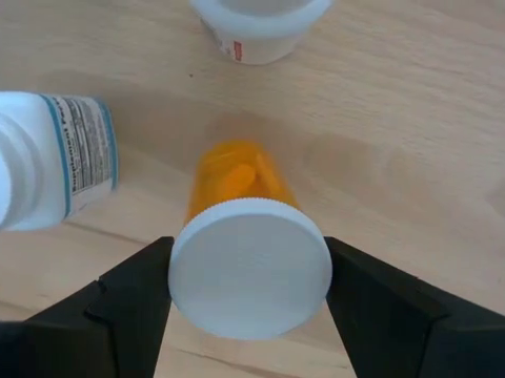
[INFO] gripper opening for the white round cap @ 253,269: 43 mm
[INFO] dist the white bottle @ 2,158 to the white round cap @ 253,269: 76 mm
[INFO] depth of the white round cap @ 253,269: 90 mm
